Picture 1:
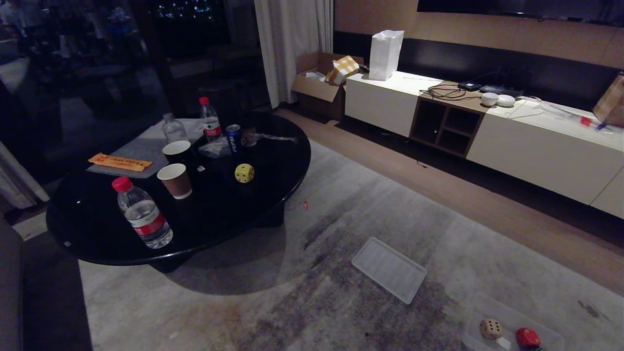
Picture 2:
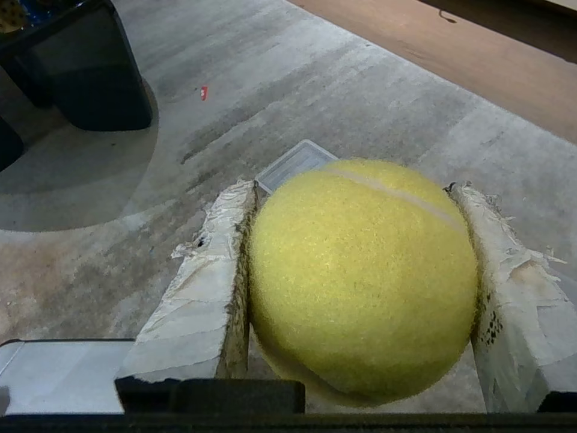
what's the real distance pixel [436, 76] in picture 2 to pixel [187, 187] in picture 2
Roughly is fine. Approx. 76 cm
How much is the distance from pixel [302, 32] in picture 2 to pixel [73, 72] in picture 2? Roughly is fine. Approx. 71 cm
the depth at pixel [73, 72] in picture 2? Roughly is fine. Approx. 97 cm
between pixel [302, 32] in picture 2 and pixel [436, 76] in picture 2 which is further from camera Pixel [302, 32] in picture 2
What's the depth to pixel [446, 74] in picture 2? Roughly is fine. Approx. 109 cm
